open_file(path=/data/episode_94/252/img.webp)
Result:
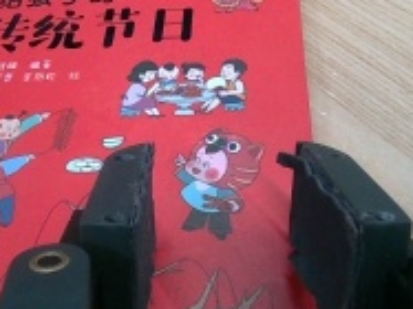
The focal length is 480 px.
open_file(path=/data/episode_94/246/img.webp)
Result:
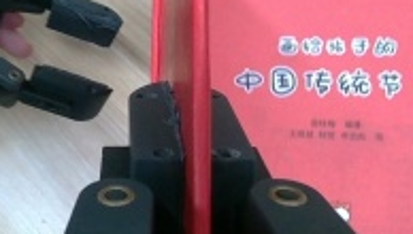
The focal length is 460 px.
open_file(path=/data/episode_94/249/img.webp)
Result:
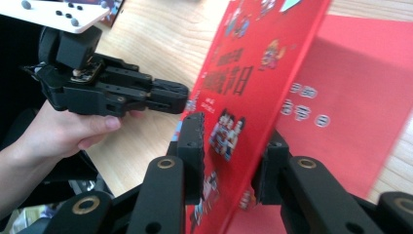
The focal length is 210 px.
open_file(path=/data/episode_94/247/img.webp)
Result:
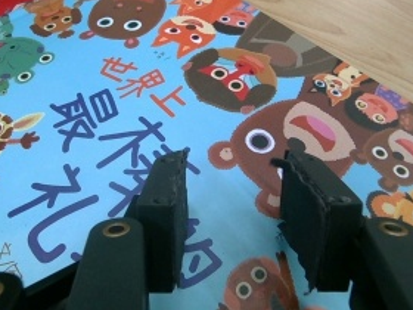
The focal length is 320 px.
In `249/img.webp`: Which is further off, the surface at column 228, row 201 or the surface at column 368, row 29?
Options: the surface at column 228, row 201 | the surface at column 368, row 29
the surface at column 368, row 29

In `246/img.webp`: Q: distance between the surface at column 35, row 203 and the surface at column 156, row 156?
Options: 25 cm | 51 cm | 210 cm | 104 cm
25 cm

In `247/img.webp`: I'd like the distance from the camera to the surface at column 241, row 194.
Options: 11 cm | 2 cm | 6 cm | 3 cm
11 cm

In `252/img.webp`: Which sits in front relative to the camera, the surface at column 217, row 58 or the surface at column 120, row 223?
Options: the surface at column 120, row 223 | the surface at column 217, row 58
the surface at column 120, row 223

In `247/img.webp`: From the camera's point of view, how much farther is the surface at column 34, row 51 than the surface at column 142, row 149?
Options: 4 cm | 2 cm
4 cm

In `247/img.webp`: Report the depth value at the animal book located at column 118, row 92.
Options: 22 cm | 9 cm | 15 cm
15 cm

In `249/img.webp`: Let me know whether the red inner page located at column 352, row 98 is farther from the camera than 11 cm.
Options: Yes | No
Yes

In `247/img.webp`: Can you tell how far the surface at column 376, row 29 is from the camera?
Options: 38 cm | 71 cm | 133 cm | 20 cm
20 cm

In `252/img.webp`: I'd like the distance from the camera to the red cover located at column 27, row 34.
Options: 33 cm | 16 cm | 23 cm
16 cm

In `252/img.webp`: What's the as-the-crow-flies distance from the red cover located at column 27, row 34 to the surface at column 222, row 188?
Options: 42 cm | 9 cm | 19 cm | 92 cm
9 cm

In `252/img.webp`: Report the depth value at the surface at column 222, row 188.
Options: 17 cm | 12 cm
12 cm

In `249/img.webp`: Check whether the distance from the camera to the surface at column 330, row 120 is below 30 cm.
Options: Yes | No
Yes

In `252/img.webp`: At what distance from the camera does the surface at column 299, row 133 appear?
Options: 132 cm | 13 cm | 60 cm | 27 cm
13 cm

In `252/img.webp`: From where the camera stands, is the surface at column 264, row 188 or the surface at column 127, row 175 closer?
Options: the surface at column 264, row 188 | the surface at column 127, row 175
the surface at column 127, row 175

